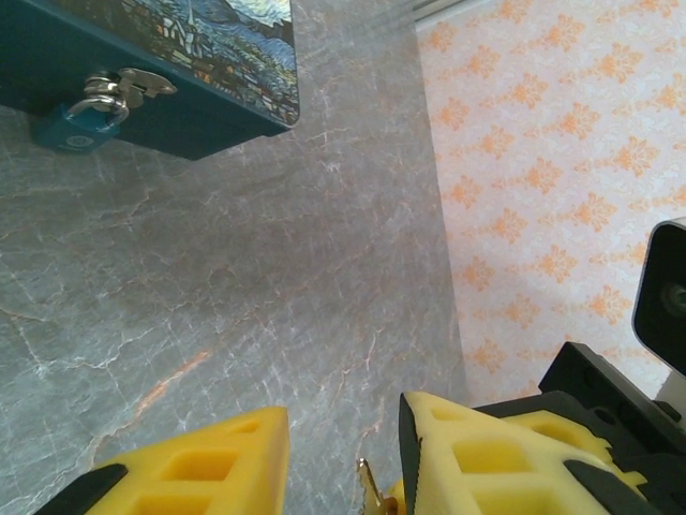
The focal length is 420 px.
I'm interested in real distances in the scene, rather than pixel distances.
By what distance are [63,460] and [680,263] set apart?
239mm

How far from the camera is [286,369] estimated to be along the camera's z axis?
30.6cm

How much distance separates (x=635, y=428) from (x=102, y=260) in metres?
0.222

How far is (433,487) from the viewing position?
6.3 centimetres

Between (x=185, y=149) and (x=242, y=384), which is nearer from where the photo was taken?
(x=185, y=149)

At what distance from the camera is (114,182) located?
0.689ft

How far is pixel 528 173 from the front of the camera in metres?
0.682

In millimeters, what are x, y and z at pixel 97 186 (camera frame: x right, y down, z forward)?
(-116, -35, 202)

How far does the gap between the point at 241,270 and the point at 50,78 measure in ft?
0.496

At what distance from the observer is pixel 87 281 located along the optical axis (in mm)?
192

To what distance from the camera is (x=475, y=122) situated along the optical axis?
0.725 meters

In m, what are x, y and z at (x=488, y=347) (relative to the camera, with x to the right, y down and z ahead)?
(0.255, 0.150, 0.713)

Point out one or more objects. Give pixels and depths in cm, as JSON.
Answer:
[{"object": "metal hasp", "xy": [130, 87], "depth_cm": 16.4}, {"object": "small blue padlock", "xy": [73, 127], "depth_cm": 17.3}]

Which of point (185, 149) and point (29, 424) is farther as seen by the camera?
point (185, 149)

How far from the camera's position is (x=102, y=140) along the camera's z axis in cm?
18.8

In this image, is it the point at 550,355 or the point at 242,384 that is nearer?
the point at 242,384

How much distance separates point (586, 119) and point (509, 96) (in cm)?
12.5

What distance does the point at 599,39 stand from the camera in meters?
0.628
